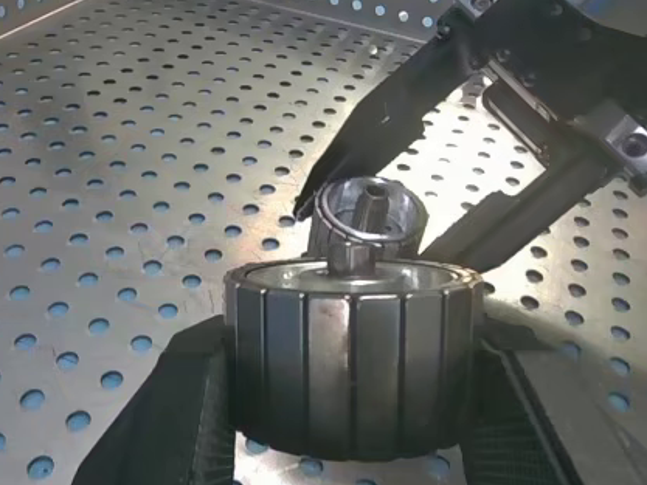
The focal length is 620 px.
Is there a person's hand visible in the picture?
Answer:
No, there is no human hand in view.
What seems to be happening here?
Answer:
Two grippers seem to be handling round metal parts, perhaps fitting them together or taking them apart.
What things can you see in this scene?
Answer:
Ridged round metal part, smaller round metal part, dark gripper fingers, perforated metal surface
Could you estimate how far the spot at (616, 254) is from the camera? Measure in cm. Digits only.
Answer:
24.1
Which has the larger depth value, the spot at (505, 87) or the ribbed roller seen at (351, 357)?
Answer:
spot at (505, 87)
